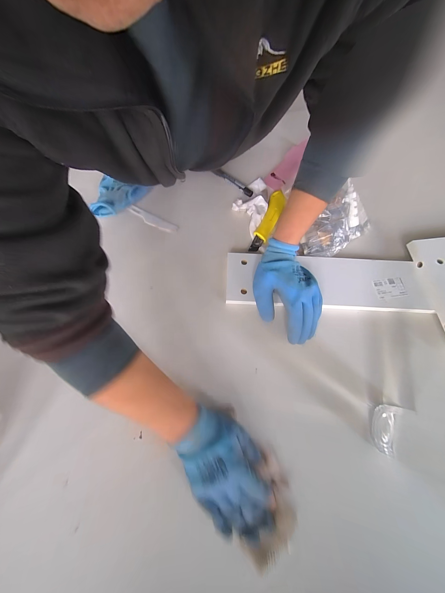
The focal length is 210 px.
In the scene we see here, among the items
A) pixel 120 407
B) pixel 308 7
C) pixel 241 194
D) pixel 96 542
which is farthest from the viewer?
pixel 241 194

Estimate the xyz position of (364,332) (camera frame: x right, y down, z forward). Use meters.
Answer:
(0.261, 0.066, 0.394)

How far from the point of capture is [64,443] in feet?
1.085

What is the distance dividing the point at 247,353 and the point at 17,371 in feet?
1.289

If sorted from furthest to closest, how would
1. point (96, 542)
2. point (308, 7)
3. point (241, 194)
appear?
1. point (241, 194)
2. point (96, 542)
3. point (308, 7)

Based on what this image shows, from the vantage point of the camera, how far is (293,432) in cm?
33.5

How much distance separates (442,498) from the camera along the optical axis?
32.2 centimetres

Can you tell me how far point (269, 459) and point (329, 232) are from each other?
1.298 feet

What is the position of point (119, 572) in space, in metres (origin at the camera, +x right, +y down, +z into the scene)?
(-0.149, 0.398, 0.309)

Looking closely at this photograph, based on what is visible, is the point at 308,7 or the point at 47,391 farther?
the point at 47,391

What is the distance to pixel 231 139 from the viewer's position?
0.731ft

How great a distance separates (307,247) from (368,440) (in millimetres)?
343

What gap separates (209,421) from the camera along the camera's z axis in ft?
0.972

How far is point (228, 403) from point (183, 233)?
336 millimetres

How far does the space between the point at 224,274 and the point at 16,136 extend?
1.070 feet

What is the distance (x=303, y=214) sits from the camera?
1.089 ft

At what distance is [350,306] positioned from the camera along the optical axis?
40.4 cm

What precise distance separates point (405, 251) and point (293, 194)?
284mm

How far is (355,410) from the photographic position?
13.75 inches

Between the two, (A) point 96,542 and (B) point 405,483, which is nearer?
(A) point 96,542

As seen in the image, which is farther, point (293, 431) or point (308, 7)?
point (293, 431)

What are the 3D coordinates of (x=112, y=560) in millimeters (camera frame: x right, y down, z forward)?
(-159, 383, 310)

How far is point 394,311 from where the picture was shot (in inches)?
15.71
